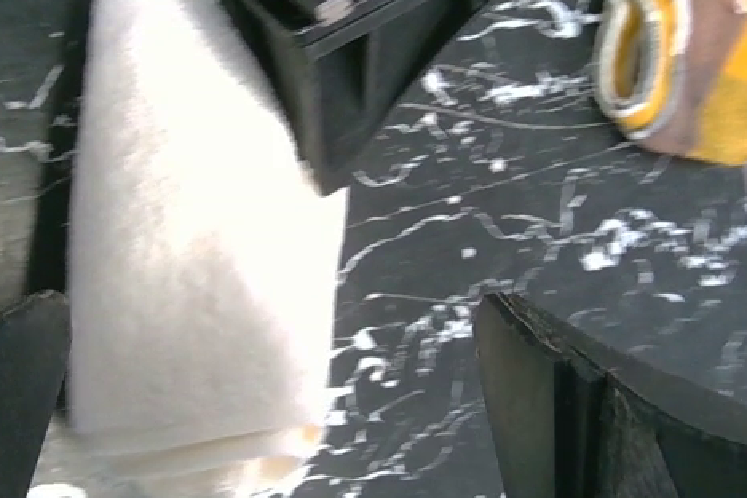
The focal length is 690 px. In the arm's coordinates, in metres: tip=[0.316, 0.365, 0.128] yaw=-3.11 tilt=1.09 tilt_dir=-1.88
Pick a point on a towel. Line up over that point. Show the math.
Towel: at (206, 230)
Where the gripper would land: (147, 306)
Offset right in the picture ≈ 0.016 m
Offset up in the picture ≈ 0.024 m
Picture right, in the arm's axes = (cos(yaw), sin(yaw)) = (cos(-3.11), sin(-3.11)) = (-1.000, -0.032)
Picture up, in the arm's axes = (-sin(yaw), cos(yaw)) = (0.032, -1.000)
Move = offset right × picture right + offset up × picture up = 0.016 × (-1.000, -0.032) + 0.024 × (0.032, -1.000) = (-0.015, -0.025) m
New position = tip + move = (0.316, 0.365) + (-0.015, -0.025) = (0.301, 0.340) m
Distance to move = √((-0.015)² + (-0.025)²) = 0.029 m
Lined up to begin with (within 0.02 m)? 0.029 ≥ 0.02, so no
